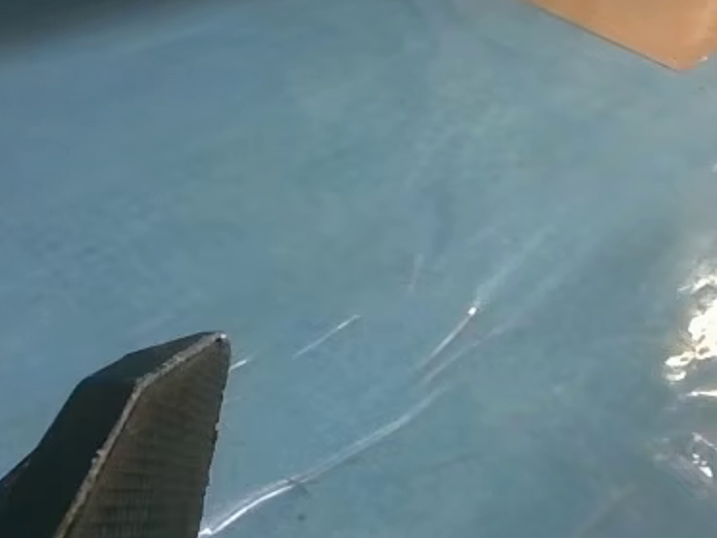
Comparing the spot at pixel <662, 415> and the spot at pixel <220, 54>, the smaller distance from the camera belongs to the spot at pixel <662, 415>.
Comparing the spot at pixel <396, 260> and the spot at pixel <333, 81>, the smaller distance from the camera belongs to the spot at pixel <396, 260>.
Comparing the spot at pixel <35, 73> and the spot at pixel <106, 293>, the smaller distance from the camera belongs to the spot at pixel <106, 293>.
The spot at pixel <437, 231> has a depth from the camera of 29.0cm.
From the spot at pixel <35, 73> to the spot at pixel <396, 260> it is 19.7cm.
